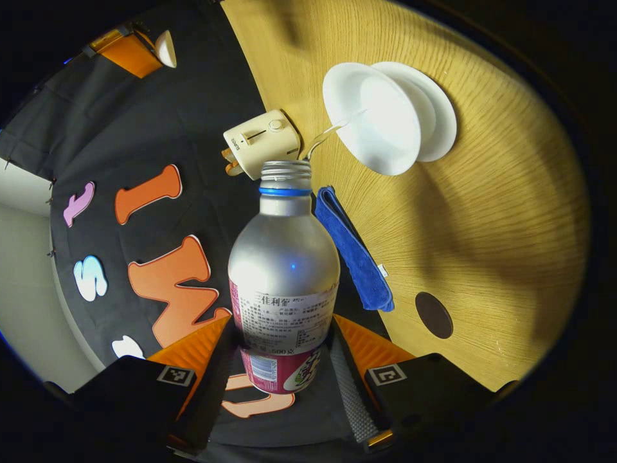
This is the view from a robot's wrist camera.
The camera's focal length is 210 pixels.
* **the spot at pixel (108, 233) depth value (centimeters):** 39.5
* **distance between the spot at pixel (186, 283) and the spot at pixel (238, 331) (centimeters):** 47.5
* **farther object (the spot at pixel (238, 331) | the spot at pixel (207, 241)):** spot at pixel (207, 241)
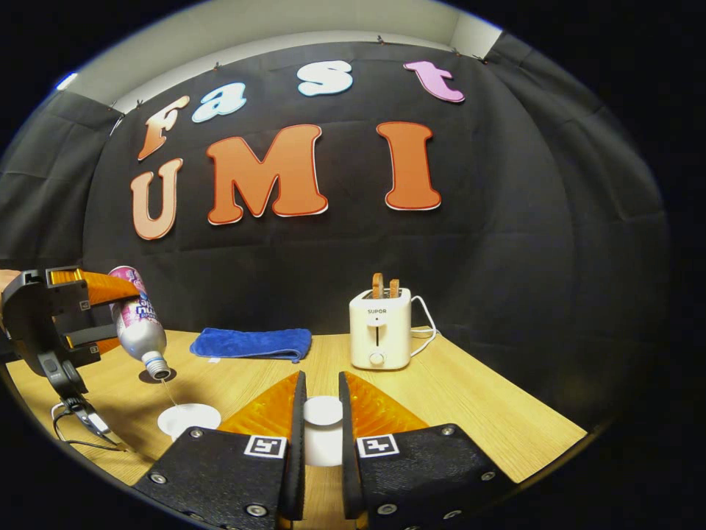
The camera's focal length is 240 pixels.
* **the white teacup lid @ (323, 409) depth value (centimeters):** 9.9
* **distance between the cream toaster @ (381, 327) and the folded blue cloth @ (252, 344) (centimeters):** 37.2
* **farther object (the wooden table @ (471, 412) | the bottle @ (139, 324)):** wooden table
